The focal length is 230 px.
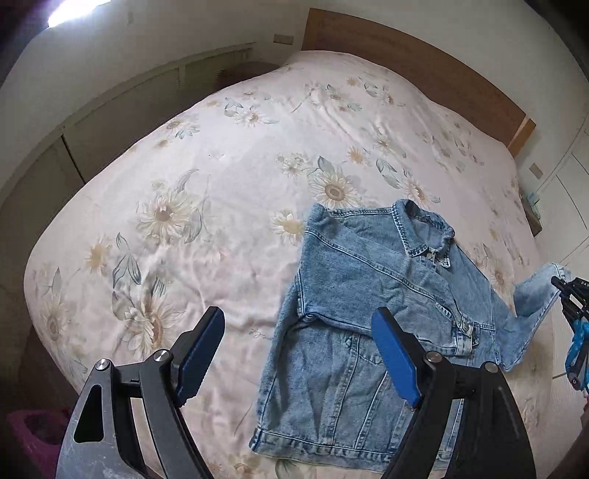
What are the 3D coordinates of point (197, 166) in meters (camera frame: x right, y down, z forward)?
(-0.227, -0.185, 0.466)

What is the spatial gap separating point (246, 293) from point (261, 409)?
183 mm

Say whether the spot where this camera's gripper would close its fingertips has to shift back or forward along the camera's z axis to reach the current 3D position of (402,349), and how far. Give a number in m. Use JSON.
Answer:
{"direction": "back", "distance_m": 0.052}

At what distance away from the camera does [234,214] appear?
41.9 centimetres

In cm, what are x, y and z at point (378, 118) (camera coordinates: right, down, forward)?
(33.2, -51.8, 76.9)

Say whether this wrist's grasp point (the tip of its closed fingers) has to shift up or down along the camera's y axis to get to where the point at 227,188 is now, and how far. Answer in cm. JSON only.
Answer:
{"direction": "up", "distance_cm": 15.6}

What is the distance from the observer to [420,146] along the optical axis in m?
0.726

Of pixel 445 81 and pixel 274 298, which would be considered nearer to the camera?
pixel 274 298

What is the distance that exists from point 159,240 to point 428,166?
0.816 metres

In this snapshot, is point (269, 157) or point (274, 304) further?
point (269, 157)

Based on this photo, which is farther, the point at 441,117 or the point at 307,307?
the point at 441,117

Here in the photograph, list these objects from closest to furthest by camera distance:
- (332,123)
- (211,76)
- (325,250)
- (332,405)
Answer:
(332,405) < (325,250) < (332,123) < (211,76)

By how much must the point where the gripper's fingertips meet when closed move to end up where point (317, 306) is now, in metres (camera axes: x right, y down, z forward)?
(0.033, 0.056, 0.212)

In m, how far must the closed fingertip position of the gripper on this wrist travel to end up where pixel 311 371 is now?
0.231

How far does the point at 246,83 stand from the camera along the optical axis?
0.784 metres

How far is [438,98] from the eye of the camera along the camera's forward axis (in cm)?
99.1

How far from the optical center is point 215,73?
3.831 feet

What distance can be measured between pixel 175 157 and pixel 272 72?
30.72 inches

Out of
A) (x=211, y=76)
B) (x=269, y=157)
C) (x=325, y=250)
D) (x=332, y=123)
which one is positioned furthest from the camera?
(x=211, y=76)

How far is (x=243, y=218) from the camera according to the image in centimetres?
41.9

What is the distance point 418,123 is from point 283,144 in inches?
27.79

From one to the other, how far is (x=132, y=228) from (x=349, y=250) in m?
0.423

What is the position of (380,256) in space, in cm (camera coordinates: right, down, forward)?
(15.8, 1.8, 41.0)

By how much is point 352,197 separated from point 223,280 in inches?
13.22

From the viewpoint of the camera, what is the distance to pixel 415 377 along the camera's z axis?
0.064 metres

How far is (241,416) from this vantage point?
25.1cm

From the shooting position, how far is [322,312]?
1.101ft
